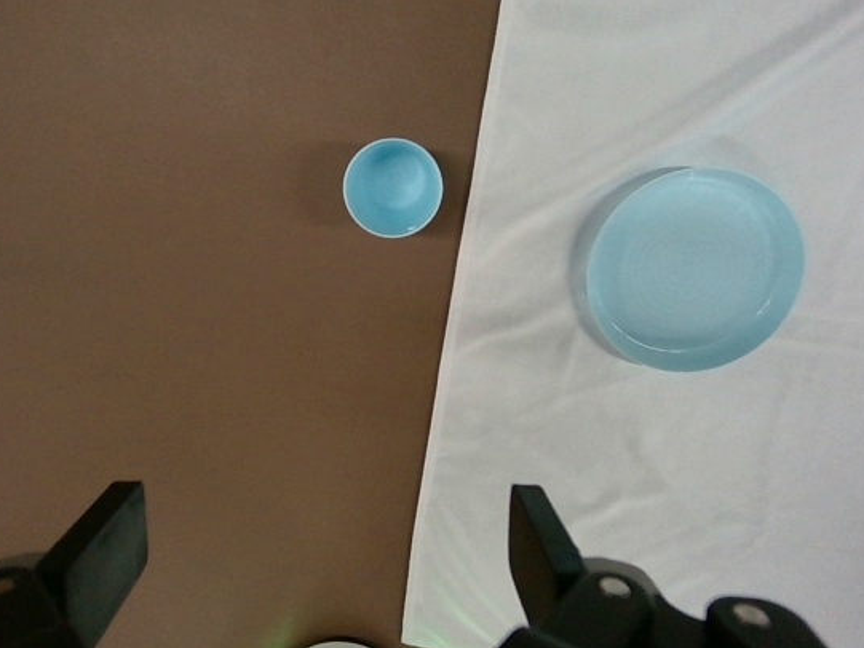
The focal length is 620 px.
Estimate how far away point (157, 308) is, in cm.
60.1
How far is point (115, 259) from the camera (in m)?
0.591
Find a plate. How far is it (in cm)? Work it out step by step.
Location: (697, 259)
Edges: (588, 264), (800, 276)
Span in pixels = √((800 - 588)² + (276 - 264)²) = 212 px
Real span ≈ 18.6 cm
Depth = focal length · real span / span in pixels = 620 · 18.6 / 212 = 54.4 cm
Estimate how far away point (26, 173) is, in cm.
57.7
